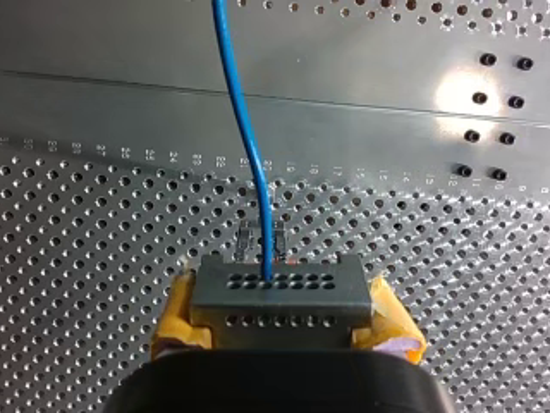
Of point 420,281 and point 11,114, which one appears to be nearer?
point 11,114

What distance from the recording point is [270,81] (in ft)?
1.382

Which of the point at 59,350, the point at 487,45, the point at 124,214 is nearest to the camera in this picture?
the point at 487,45

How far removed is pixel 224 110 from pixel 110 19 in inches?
4.33

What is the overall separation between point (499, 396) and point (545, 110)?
0.276 metres

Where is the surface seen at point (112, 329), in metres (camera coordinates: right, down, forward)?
(-0.152, 0.115, 0.481)

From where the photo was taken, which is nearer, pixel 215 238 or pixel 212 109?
pixel 212 109

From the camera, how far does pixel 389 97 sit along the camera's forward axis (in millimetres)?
426

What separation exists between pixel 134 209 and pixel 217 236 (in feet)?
0.247

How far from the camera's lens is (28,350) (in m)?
0.489

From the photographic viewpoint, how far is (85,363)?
0.492m

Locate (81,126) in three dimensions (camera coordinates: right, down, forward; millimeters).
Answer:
(-159, -66, 429)

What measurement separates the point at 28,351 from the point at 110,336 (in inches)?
3.17

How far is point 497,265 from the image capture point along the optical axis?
1.539 ft

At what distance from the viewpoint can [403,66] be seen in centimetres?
41.9

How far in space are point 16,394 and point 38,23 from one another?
1.132ft

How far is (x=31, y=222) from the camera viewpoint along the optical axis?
45.2 centimetres

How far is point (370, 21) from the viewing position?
409mm

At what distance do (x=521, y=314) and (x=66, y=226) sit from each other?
0.422 m

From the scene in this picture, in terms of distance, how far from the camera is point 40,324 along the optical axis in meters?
0.479

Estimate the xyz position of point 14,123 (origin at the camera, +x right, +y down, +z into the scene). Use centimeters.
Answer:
(-21.3, -6.8, 42.8)

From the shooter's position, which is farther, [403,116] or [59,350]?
[59,350]

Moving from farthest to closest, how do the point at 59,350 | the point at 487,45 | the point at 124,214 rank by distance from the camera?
1. the point at 59,350
2. the point at 124,214
3. the point at 487,45
